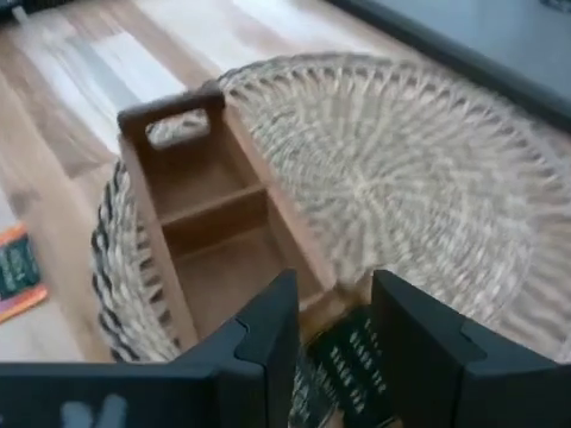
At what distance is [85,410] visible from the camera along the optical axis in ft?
0.123

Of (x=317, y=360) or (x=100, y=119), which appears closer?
(x=317, y=360)

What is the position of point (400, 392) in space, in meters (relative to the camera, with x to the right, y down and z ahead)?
(0.025, 0.039, 0.083)

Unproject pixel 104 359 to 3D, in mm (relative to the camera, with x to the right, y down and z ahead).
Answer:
(-102, 82, 220)

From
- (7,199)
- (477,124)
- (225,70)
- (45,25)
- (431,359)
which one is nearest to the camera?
(431,359)

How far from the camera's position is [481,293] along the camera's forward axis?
23.6cm

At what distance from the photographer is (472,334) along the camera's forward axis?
66 mm

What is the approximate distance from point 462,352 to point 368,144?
0.890 feet

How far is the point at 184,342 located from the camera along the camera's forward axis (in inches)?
6.89

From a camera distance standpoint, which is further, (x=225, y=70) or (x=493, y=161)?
(x=225, y=70)

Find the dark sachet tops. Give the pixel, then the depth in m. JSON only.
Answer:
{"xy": [347, 362], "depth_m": 0.145}

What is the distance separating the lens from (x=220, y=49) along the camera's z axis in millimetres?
414

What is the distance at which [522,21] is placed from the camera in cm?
211.0

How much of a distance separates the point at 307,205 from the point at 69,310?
0.547 feet

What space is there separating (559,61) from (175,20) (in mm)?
2139

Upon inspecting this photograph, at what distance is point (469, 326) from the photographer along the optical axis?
7.0cm

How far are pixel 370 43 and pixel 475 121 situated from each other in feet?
0.504

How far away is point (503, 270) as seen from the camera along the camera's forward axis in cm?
24.6
